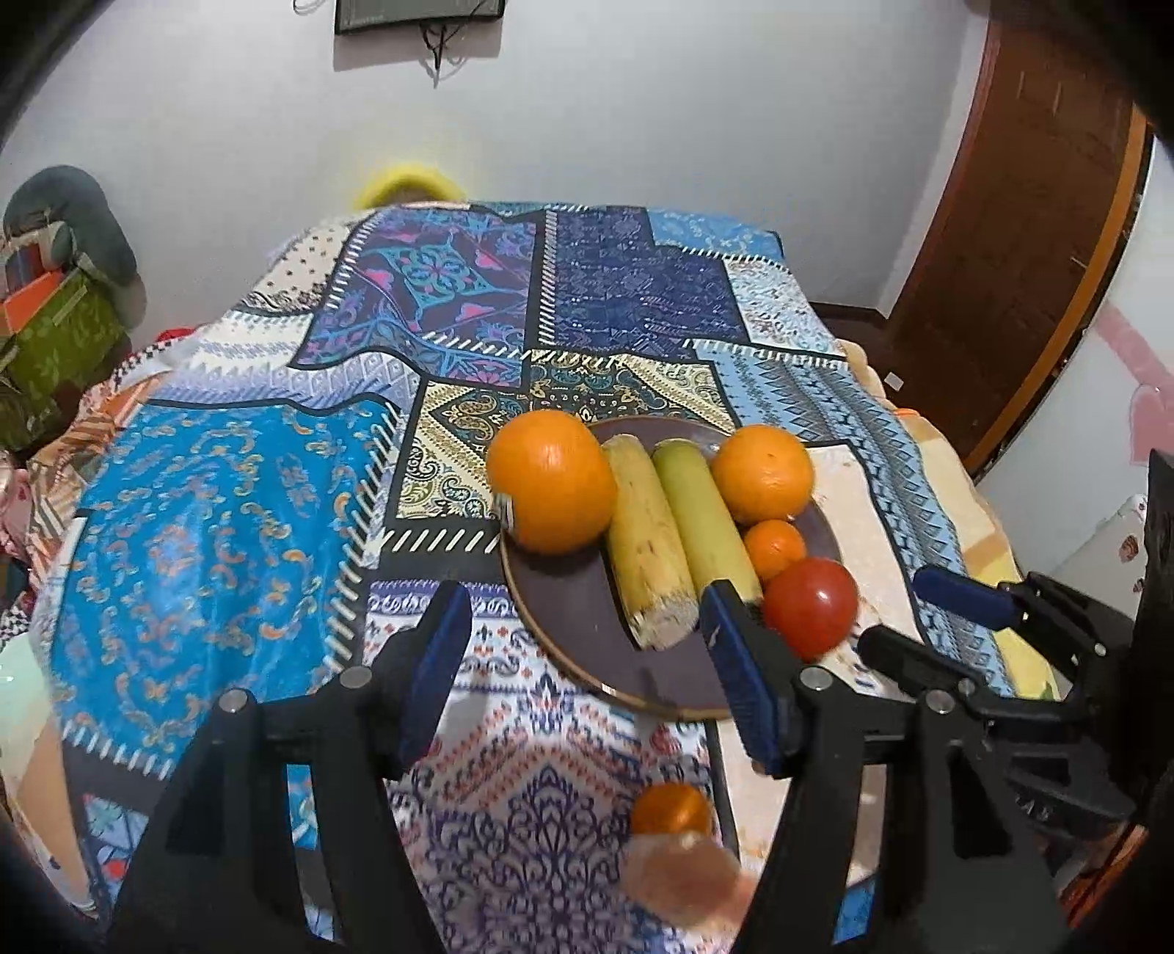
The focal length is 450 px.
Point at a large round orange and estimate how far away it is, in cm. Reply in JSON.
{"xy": [548, 472], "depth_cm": 18.6}
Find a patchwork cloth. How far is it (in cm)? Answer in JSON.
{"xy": [287, 501], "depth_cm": 21.7}
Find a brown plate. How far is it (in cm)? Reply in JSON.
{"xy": [564, 597], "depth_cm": 20.5}
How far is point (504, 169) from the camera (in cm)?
99.6
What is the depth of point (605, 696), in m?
0.19
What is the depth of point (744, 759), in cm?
17.5
